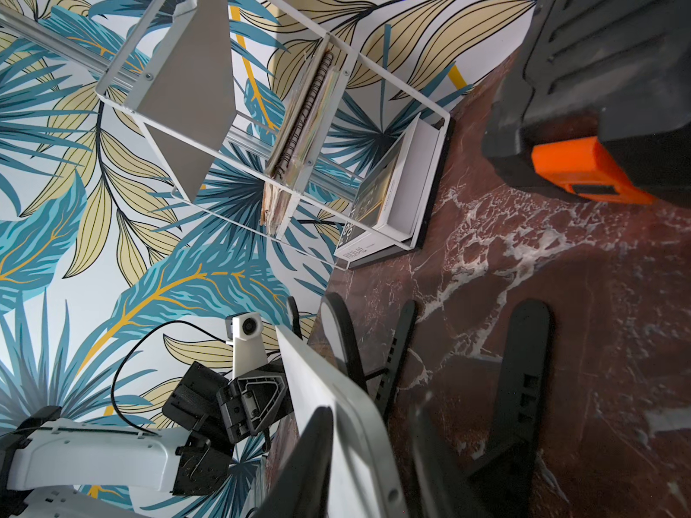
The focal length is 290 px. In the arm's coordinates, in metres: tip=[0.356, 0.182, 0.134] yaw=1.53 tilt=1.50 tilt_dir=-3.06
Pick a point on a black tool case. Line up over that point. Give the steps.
Black tool case: at (656, 76)
Going straight down, the gripper lands at: (370, 420)
Offset right in the image ≈ 0.123 m
Offset up in the image ≈ 0.065 m
Image right, in the arm's axes = (cos(yaw), sin(yaw)) = (cos(1.53), sin(1.53)) = (0.041, 0.999)
Image up, in the arm's axes = (-sin(yaw), cos(yaw)) = (-0.999, 0.041)
Move = offset right * image right + offset up * image up = 0.123 * (0.041, 0.999) + 0.065 * (-0.999, 0.041) = (-0.060, 0.126) m
Target = tip + move = (0.356, 0.182) + (-0.060, 0.126) = (0.296, 0.308) m
Distance to move = sqrt((-0.060)^2 + 0.126^2) = 0.140 m
Lined up before the move (within 0.02 m)? 0.140 >= 0.02, so no
